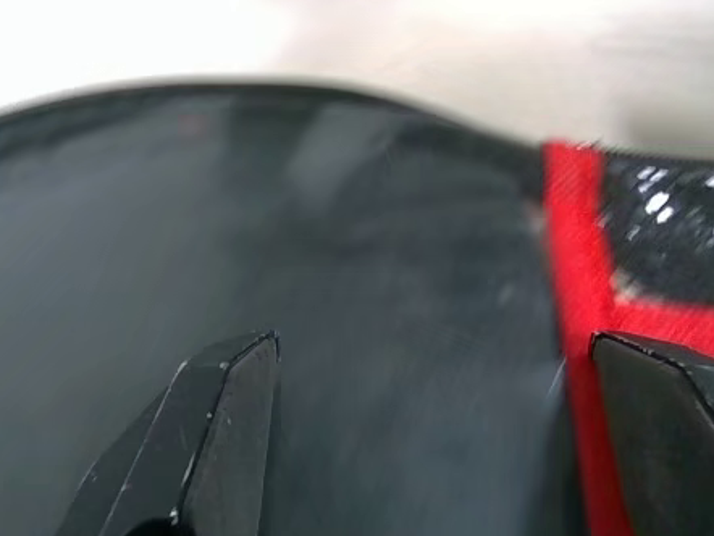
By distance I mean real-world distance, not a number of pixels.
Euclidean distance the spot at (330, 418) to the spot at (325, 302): 2.3 centimeters
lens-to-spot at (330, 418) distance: 10.4 centimeters
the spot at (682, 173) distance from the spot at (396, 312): 6.1 centimeters
